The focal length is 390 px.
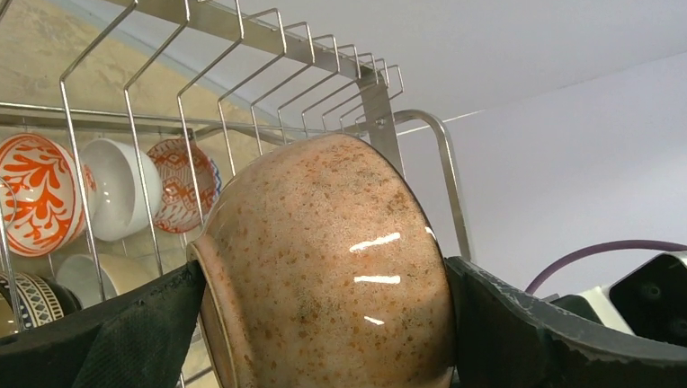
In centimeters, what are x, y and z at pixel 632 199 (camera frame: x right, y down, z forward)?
(50.1, 1.0, 65.6)

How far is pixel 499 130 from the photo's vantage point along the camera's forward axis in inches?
31.81

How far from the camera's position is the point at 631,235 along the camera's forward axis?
2.105 feet

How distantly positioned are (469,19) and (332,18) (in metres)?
0.21

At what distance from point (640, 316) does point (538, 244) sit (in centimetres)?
56.3

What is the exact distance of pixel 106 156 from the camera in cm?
41.0

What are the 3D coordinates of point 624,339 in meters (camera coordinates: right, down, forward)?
(0.053, 0.028, 0.071)

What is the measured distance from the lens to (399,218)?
0.12 m

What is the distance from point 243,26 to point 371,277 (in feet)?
0.62

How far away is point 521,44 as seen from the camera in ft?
2.08

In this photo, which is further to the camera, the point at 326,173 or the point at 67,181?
the point at 67,181

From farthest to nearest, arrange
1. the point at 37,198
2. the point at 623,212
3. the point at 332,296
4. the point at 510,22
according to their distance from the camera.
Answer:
the point at 623,212 > the point at 510,22 > the point at 37,198 > the point at 332,296

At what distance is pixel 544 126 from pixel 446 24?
0.32 meters

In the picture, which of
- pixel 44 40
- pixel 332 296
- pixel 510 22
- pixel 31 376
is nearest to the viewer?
pixel 31 376

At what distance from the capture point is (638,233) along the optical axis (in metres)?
0.64

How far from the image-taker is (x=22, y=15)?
1.509ft

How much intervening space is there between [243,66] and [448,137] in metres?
0.43

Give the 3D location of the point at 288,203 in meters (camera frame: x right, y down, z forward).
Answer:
(-0.017, 0.003, 0.120)

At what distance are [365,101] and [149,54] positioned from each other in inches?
15.33

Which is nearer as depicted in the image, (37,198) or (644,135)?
(37,198)

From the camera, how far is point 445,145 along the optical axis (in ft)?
1.20

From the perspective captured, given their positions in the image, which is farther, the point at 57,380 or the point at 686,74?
the point at 686,74

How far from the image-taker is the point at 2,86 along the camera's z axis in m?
0.43
